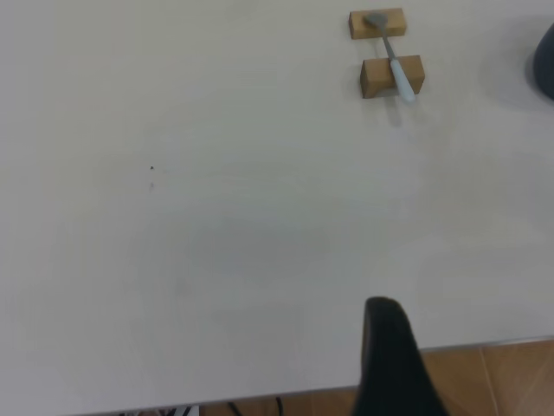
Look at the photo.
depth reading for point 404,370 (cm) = 9.2
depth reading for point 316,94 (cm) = 54.5
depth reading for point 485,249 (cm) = 46.7
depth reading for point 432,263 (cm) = 46.2
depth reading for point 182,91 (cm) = 54.9
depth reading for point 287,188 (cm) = 49.7
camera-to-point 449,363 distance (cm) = 117.2
